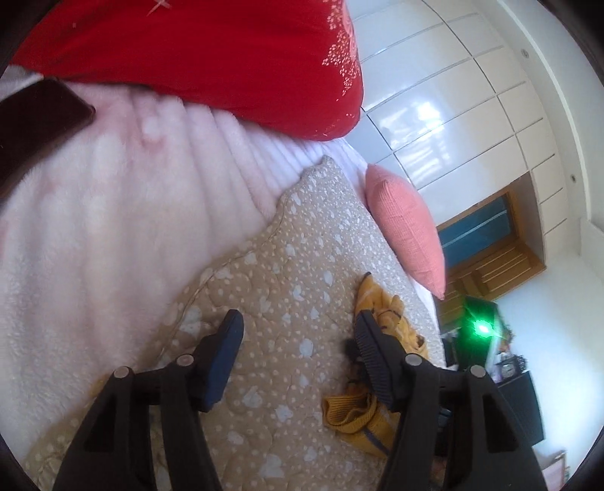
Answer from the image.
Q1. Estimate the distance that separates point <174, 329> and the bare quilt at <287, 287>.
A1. ~103 millimeters

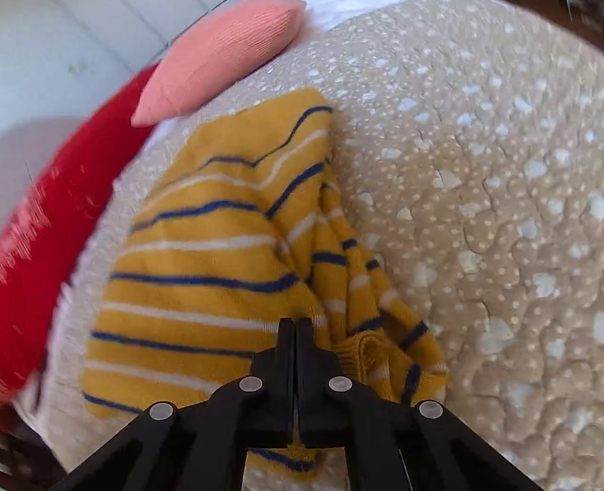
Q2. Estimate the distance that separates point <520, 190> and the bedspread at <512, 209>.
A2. ~15 millimeters

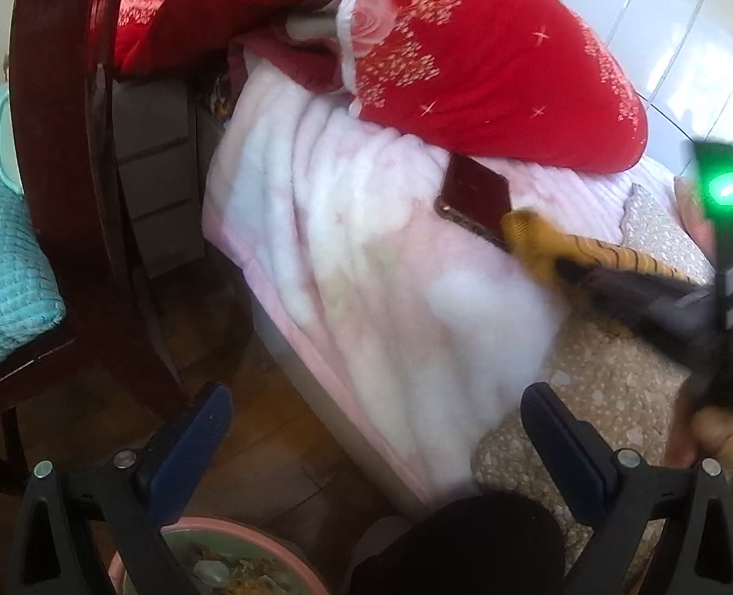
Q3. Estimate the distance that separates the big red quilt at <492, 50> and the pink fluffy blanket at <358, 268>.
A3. ~235 millimeters

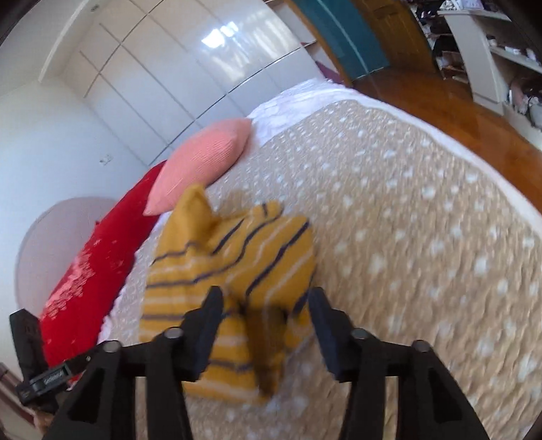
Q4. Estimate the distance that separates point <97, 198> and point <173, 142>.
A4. ~997 millimeters

